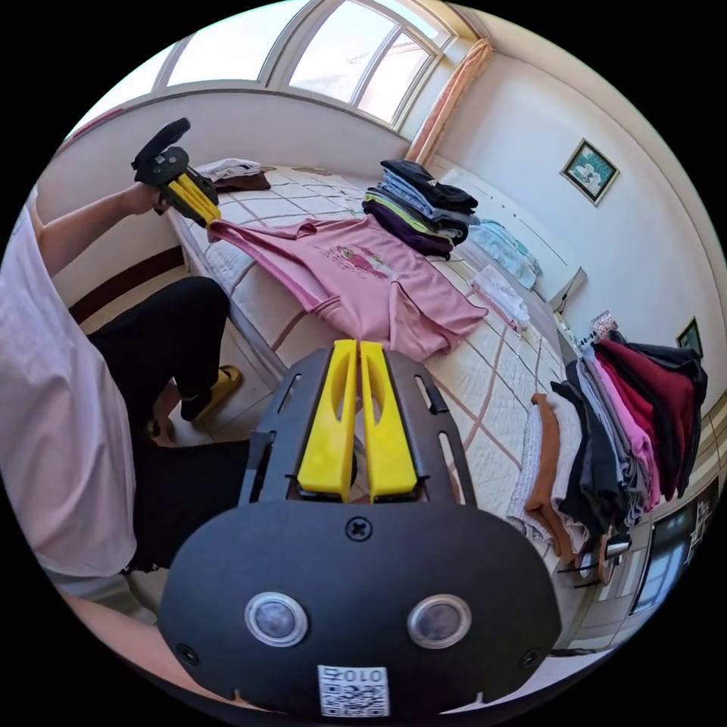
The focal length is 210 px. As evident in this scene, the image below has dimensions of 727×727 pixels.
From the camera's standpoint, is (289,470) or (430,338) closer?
(289,470)

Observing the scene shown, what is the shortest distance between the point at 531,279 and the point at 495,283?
1033 mm

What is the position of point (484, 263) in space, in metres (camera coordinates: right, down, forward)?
(0.708, -0.638, 1.040)

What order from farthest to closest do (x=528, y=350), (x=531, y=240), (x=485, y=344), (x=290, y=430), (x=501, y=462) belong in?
(x=531, y=240)
(x=528, y=350)
(x=485, y=344)
(x=501, y=462)
(x=290, y=430)

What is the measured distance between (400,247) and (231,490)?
0.745m

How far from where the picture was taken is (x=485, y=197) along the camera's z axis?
1.351m

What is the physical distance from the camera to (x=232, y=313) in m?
0.404

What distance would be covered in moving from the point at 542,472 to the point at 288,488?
0.439 meters

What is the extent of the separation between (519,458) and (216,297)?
723mm

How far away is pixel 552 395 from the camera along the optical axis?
386 mm

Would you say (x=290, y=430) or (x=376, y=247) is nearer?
(x=290, y=430)

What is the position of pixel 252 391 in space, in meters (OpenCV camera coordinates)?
(-0.446, 0.078, 0.773)

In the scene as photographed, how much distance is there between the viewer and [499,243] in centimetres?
127.7

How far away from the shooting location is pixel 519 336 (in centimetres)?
64.1

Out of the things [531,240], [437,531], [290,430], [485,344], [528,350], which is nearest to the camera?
[437,531]

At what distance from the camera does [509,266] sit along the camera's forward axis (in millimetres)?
1276

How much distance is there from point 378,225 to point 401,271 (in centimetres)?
28.3

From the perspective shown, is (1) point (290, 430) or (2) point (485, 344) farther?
(2) point (485, 344)

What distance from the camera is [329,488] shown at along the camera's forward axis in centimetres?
6.0

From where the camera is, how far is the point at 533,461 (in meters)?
0.315

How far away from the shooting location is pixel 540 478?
0.895 ft

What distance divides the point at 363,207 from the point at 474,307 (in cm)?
60.8

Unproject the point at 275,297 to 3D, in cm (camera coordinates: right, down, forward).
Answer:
(-16.3, -13.7, 35.4)
